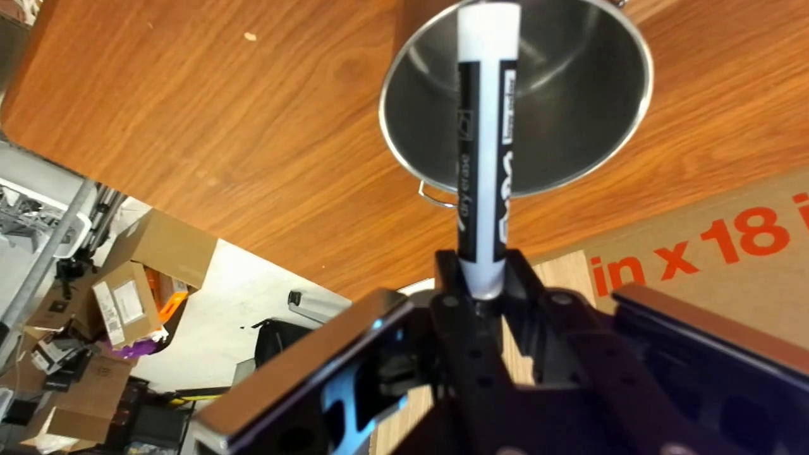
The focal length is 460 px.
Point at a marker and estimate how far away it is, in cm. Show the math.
Pixel: (487, 19)
Opposite edges: (458, 150), (512, 150)
Size in pixels = 512 - 458 = 54 px
Physical size ~ 1.6 cm
Distance from the camera = focal length * physical size / size in pixels = 460 * 1.6 / 54 = 13.6 cm
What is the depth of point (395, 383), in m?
0.121
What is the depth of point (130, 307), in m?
1.451
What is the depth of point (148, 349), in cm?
210.2
